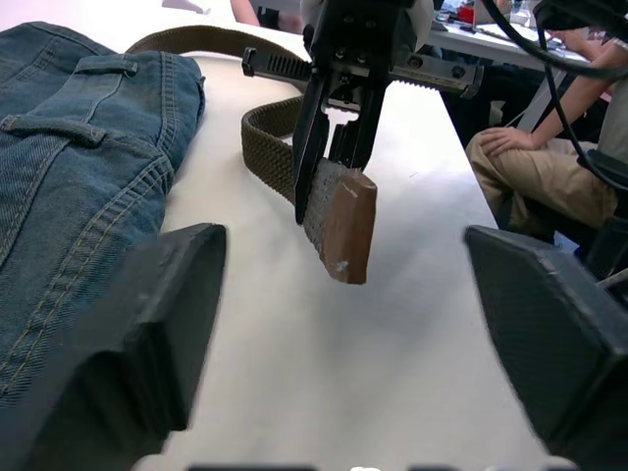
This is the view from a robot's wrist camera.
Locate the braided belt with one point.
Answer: x=339, y=212
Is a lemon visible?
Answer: no
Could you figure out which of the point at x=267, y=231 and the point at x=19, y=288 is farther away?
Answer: The point at x=267, y=231 is the farther one.
